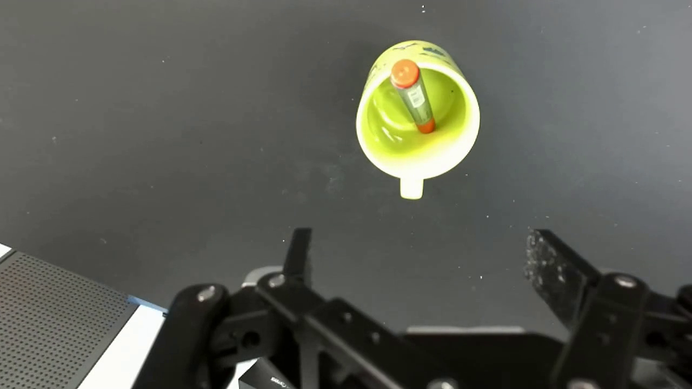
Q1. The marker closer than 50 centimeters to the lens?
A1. Yes

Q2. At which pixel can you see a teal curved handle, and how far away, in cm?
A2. Teal curved handle not found

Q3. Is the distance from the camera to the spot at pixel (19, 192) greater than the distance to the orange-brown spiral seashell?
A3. No orange-brown spiral seashell in this image

